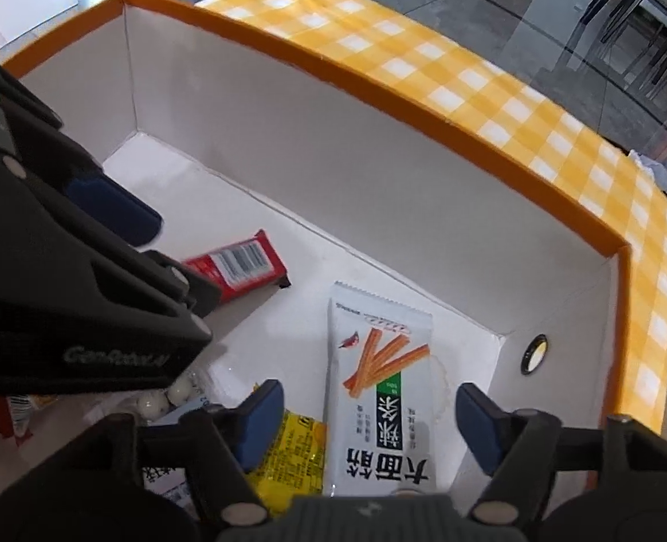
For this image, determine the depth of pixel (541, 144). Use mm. 357 millimetres
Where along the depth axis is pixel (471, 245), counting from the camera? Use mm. 197 millimetres
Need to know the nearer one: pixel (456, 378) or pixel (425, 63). pixel (456, 378)
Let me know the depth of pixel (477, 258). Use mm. 201 millimetres
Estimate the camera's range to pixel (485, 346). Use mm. 236 millimetres
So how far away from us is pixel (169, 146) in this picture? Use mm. 259 millimetres
